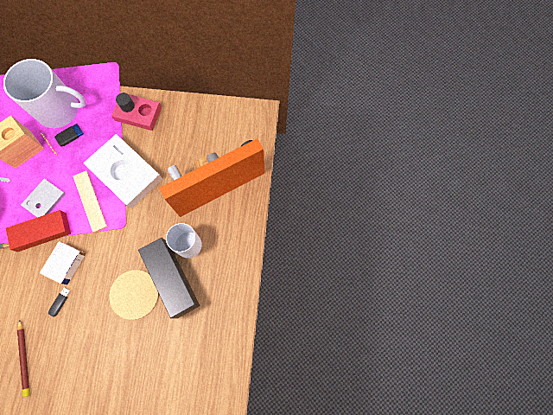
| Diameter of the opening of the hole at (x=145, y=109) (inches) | 1 |
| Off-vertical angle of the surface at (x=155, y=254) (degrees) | 90 |
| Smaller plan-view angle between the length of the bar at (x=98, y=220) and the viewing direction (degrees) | 27 |
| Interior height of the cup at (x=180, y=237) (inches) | 3 |
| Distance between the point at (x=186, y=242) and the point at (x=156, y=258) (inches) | 3 |
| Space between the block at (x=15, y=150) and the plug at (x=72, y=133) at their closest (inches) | 1 |
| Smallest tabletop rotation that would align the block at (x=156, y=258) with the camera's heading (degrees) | 31 |
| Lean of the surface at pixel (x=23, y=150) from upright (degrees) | 0 |
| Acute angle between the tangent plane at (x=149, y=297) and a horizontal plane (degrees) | 0 |
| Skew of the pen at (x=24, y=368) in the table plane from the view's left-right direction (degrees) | 76 |
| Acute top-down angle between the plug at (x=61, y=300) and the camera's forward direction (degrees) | 24 |
